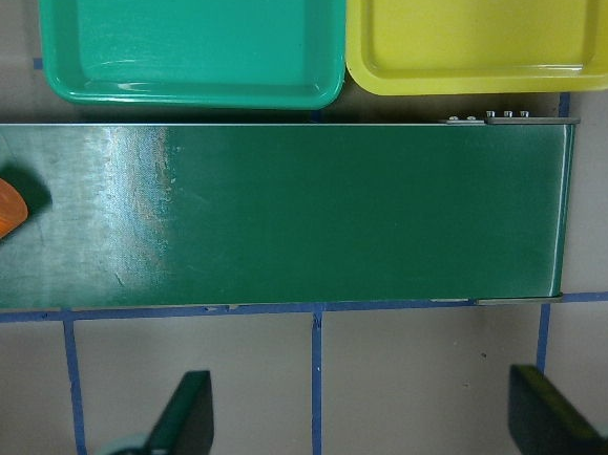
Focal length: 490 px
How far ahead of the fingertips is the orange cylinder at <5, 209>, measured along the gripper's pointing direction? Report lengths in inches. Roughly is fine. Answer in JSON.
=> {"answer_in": 8}
